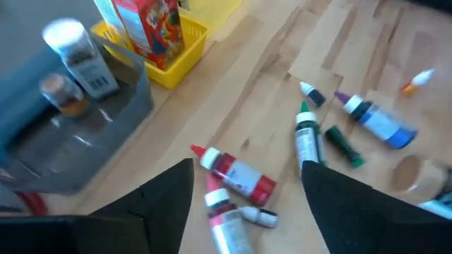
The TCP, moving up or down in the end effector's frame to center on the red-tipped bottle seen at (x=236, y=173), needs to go 8.9 cm down.
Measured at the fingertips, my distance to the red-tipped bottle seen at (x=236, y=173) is 17.0 cm.
